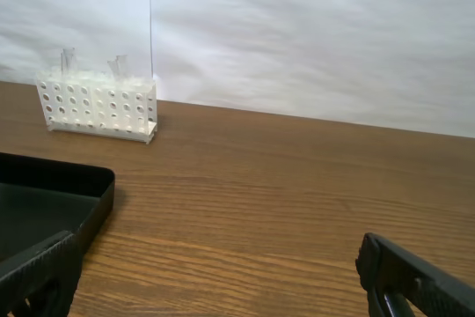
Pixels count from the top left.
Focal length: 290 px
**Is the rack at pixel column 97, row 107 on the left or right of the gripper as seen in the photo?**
Easy: left.

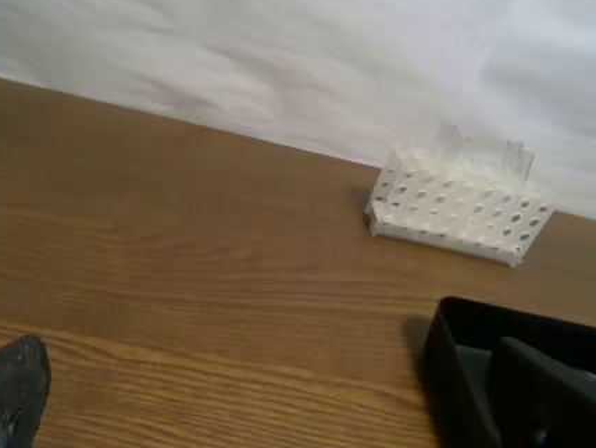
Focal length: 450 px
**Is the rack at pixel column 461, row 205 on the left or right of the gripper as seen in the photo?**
Easy: right.

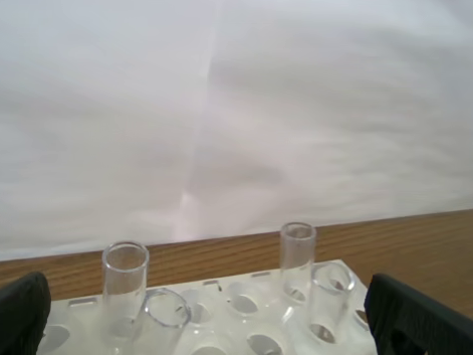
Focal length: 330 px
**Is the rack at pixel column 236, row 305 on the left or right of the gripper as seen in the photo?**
Easy: right.

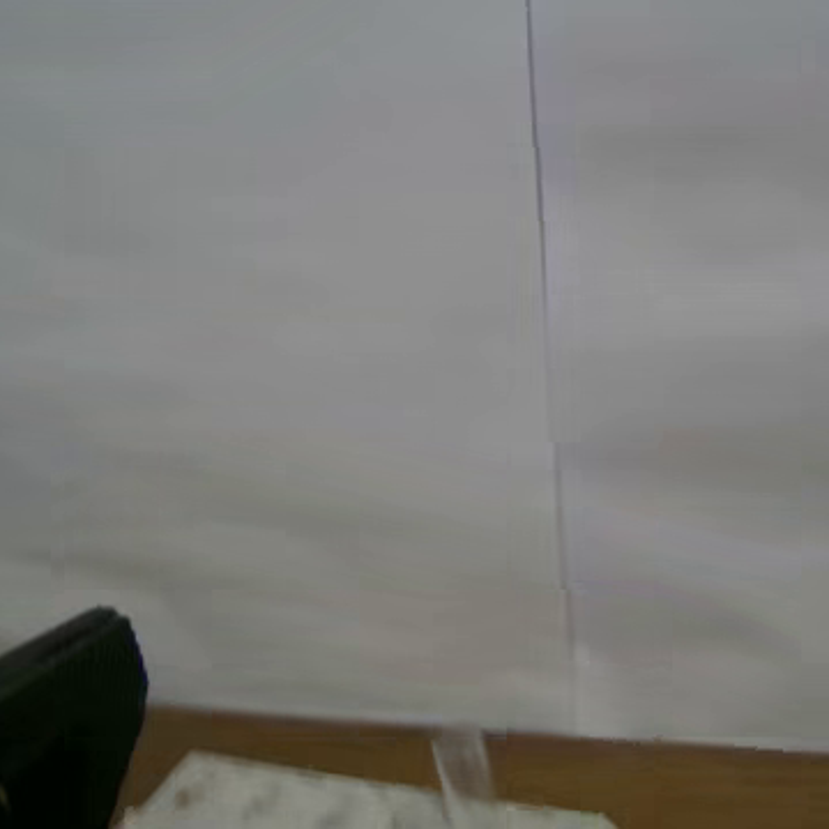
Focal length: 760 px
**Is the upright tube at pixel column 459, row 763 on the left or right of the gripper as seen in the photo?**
Easy: left.

